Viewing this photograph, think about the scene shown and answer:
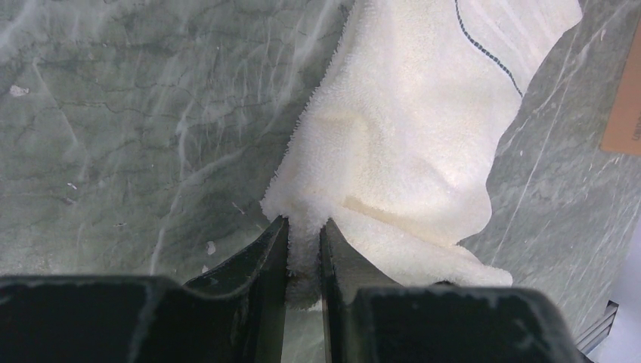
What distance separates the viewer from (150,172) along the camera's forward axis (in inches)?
5.09

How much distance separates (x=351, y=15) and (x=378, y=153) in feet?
0.22

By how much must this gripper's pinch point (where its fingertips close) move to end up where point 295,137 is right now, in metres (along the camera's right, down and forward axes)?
(-0.005, -0.039, 0.005)

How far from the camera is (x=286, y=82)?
149 millimetres

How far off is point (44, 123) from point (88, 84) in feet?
0.06

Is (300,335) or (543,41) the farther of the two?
(543,41)

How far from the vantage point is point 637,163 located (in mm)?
457

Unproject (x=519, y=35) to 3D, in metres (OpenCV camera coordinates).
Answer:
(0.126, -0.093, 0.204)

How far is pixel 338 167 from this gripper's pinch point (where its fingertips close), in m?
0.03

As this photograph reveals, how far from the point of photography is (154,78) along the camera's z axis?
0.12m

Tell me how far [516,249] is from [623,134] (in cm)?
17.7

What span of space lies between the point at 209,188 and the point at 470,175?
15.5 centimetres

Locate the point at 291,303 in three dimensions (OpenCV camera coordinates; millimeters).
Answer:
(-12, 51, 138)

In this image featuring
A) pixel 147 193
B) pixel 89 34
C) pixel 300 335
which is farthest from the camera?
pixel 300 335

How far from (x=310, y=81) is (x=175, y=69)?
0.195 ft

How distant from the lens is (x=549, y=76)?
0.27 meters

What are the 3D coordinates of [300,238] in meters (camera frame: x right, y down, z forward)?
(-0.008, 0.023, 0.139)

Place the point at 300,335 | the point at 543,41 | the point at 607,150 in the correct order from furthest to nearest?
the point at 607,150 > the point at 543,41 > the point at 300,335

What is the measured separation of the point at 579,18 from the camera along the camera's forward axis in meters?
0.23

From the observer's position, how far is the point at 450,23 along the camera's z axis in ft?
0.55

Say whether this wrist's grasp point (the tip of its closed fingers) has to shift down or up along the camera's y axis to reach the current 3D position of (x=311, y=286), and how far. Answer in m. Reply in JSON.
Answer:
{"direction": "down", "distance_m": 0.026}

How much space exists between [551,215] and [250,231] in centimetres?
34.3

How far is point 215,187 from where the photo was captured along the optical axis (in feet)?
0.48

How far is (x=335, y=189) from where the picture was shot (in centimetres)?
15.2

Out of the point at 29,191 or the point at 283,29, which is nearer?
the point at 29,191

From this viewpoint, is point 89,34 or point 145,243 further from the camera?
point 145,243

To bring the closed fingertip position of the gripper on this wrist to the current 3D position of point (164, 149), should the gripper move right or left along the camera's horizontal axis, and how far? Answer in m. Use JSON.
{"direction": "left", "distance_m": 0.056}
